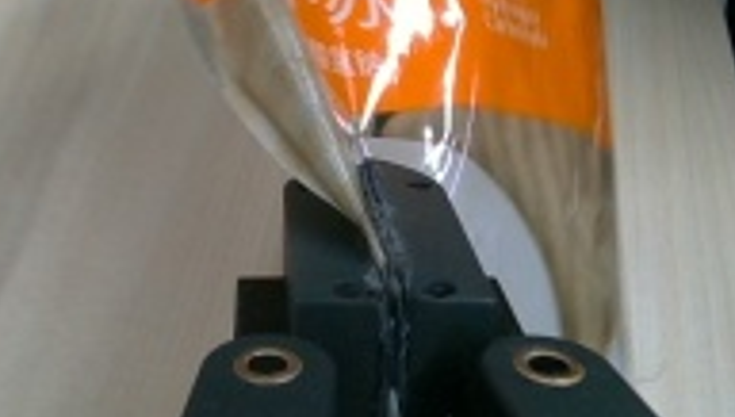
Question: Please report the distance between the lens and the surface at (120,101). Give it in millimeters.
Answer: 231mm

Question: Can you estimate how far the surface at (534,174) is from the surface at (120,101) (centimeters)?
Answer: 13.2cm

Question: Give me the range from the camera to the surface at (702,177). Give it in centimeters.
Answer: 25.6cm

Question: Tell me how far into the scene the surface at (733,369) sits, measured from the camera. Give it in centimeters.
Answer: 21.6cm

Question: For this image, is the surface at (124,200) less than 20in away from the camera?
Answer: yes

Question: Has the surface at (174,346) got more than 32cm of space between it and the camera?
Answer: no

